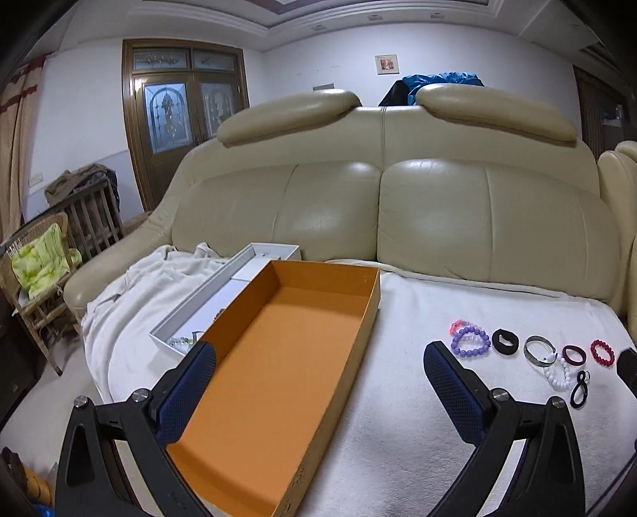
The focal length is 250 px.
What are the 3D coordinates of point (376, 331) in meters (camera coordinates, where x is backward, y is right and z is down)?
(-0.346, 0.084, 0.085)

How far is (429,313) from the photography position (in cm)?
36.0

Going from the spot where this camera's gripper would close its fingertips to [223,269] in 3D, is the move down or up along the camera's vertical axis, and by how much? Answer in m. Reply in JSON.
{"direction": "up", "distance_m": 0.044}

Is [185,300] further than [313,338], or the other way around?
[185,300]

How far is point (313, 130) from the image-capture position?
65.1cm

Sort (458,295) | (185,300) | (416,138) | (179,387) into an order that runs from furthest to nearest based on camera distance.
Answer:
1. (416,138)
2. (185,300)
3. (458,295)
4. (179,387)

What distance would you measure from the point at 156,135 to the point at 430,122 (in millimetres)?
3056

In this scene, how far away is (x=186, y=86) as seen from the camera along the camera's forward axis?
2229mm

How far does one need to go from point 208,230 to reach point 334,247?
398mm

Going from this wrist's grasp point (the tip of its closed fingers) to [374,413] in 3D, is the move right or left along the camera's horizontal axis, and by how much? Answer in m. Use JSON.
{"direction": "right", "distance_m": 0.063}

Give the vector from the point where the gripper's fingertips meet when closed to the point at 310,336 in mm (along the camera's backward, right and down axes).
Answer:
(-221, -11, 58)

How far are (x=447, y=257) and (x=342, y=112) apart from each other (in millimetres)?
516

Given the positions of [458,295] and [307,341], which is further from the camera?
[458,295]

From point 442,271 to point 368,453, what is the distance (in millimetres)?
364

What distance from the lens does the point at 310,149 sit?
658 mm

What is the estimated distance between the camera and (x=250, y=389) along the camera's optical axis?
285 millimetres

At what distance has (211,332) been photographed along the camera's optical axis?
1.042 feet

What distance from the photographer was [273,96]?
3557 mm

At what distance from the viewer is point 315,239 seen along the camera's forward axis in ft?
1.818

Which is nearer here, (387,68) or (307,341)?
(307,341)

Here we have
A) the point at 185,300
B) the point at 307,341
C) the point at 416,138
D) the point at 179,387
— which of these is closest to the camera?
the point at 179,387

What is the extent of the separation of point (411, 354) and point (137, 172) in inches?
119.73

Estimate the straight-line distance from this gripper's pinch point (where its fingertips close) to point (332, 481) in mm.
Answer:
181

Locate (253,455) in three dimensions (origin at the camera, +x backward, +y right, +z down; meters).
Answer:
(-0.209, -0.073, 0.202)

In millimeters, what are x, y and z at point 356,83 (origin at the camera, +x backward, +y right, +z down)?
(-2958, 604, -2988)

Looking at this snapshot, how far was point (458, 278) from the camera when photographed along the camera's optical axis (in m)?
0.424

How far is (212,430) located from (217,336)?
13.8cm
